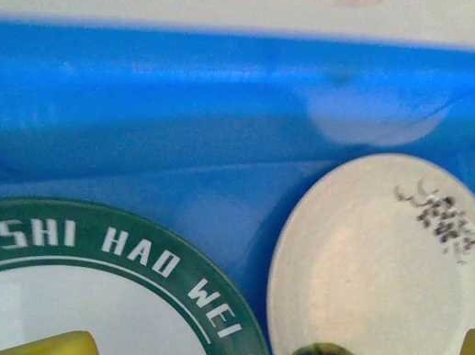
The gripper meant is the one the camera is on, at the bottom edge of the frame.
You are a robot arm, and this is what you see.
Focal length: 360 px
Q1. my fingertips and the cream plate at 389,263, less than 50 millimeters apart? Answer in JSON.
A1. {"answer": false}

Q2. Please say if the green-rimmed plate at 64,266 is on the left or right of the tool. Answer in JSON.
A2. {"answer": "left"}

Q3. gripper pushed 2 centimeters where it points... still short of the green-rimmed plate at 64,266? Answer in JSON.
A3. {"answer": true}

